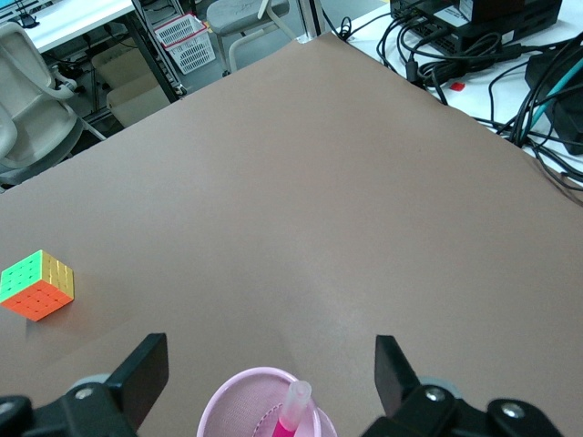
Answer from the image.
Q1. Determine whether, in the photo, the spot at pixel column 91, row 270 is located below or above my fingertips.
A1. above

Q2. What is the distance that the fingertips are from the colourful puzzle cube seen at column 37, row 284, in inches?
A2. 17.0

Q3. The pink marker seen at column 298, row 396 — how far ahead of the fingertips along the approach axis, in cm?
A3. 6.8

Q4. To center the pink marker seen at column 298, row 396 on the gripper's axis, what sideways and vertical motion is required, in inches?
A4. 0.5 to the right and 2.4 down

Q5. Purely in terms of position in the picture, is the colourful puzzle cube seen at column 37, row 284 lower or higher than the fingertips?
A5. higher

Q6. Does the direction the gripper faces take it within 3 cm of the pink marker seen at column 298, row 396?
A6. nope

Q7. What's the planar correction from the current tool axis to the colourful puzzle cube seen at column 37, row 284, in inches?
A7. 12.7 to the left and 1.7 down

